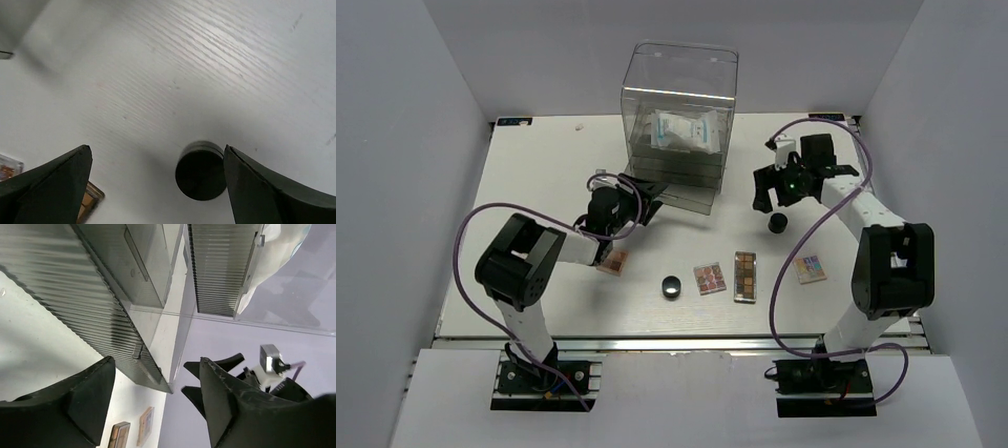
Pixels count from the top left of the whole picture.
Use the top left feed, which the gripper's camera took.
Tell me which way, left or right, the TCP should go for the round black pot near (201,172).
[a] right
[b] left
a
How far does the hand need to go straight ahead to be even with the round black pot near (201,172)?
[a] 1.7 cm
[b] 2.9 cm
a
